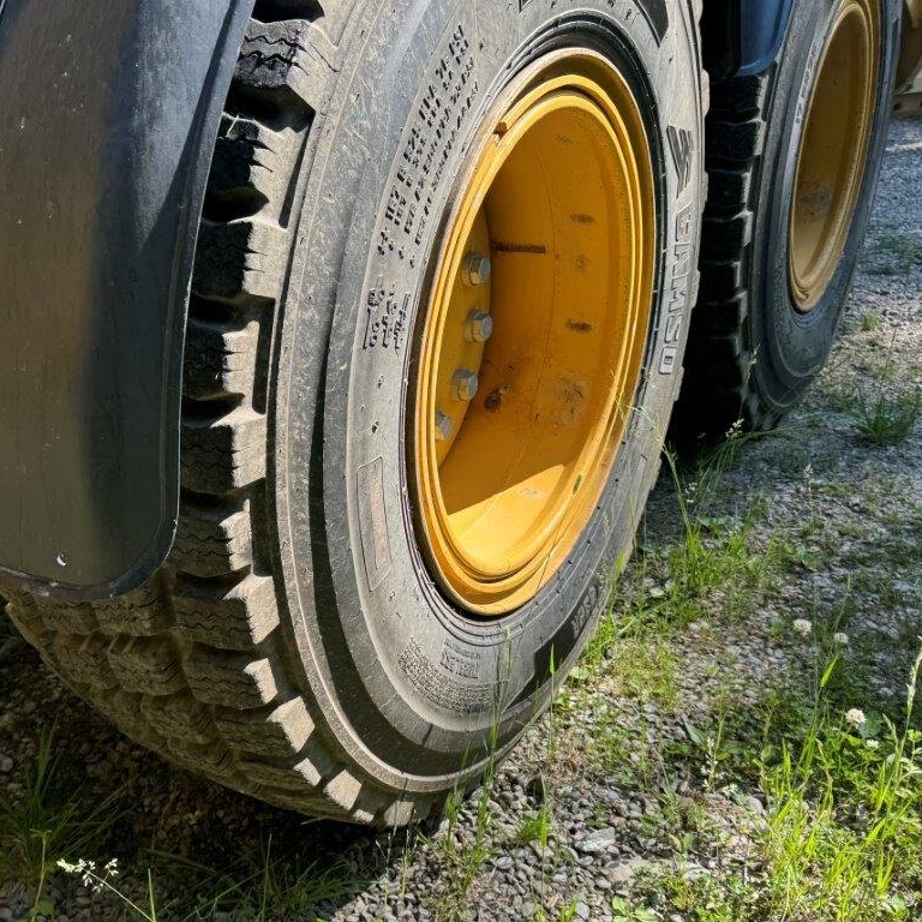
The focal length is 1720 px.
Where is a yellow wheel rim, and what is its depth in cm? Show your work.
Location: (534, 331)
Endpoints: (479, 614), (585, 55)
Size in the image = √((585 - 479)² + (614 - 55)²) = 569 px
Real size ≈ 67.5 cm
Depth = focal length × real size / size in the image = 1720 × 67.5 / 569 = 204.0 cm
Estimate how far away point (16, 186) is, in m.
1.47
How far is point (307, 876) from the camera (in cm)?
192.3
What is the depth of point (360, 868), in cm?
194.5
